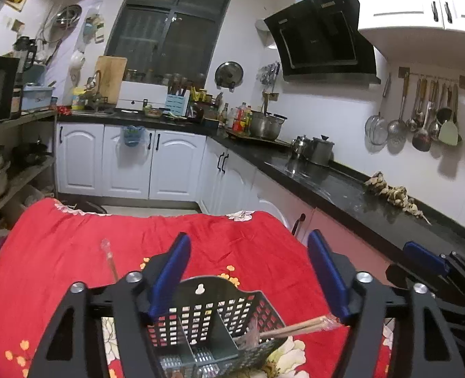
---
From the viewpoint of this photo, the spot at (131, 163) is 1.49 m away.
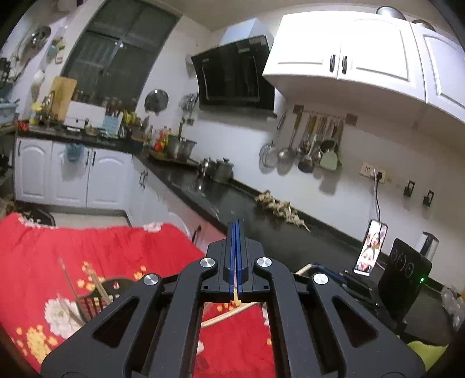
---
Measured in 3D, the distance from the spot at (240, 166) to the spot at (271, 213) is 0.53 m.
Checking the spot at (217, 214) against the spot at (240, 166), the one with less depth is the spot at (217, 214).
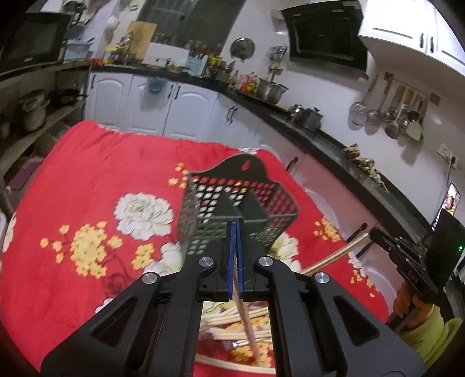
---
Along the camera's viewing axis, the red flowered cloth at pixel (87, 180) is 0.28 m out.
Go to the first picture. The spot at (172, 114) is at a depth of 1.89 m.
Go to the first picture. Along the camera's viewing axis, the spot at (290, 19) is 1.05 m out.
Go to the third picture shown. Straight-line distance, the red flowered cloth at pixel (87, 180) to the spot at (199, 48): 2.10 m.
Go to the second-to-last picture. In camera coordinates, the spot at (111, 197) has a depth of 1.47 m.
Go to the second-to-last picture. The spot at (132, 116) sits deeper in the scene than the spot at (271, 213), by 0.80 m.
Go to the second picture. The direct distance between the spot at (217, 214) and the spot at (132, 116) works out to 1.78 m.
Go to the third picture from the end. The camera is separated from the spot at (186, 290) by 0.20 m.
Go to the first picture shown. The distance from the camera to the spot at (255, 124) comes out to 1.40 m.
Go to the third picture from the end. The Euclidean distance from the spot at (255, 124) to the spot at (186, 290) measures 1.33 m.
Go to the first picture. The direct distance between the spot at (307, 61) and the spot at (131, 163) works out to 1.51 m.
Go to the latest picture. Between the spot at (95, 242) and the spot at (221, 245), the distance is 0.24 m.
